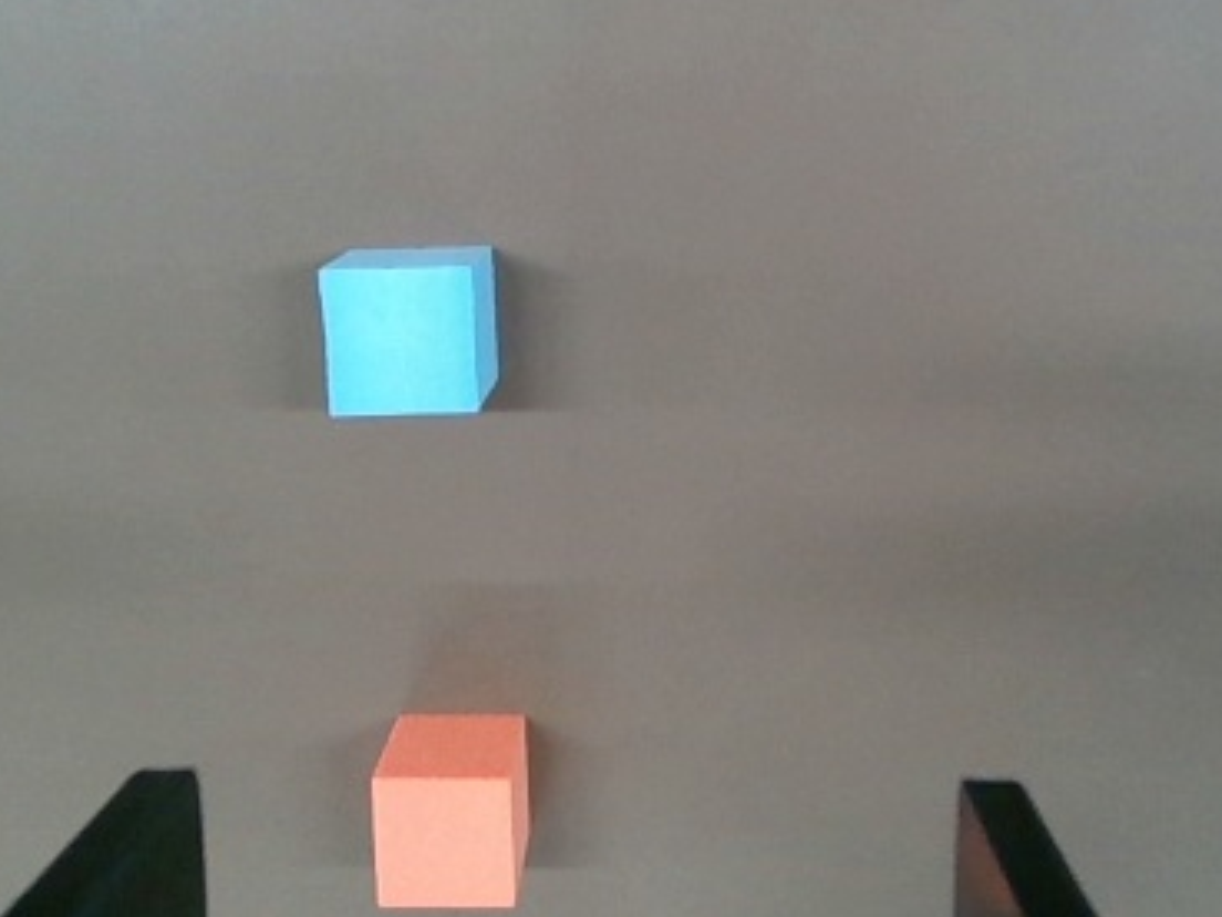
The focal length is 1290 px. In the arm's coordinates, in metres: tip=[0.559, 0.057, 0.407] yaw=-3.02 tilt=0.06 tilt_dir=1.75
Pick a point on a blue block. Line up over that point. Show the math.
Blue block: pixel (406, 310)
Going straight down, the gripper lands at: (638, 311)
Gap right in the image ≈ -0.089 m
Gap up in the image ≈ 0.012 m
Image right, in the arm's axes = (cos(yaw), sin(yaw)) = (cos(-3.02), sin(-3.02)) = (-0.993, -0.121)
Image up, in the arm's axes = (-sin(yaw), cos(yaw)) = (0.121, -0.993)
Move = gap right × image right + gap up × image up = -0.089 × (-0.993, -0.121) + 0.012 × (0.121, -0.993) = (0.090, -0.001) m
New position = tip + move = (0.559, 0.057) + (0.090, -0.001) = (0.649, 0.056) m
Distance to move = √(0.090² + (-0.001)²) = 0.090 m
Lined up before the move (within 0.02 m)? 0.090 ≥ 0.02, so no
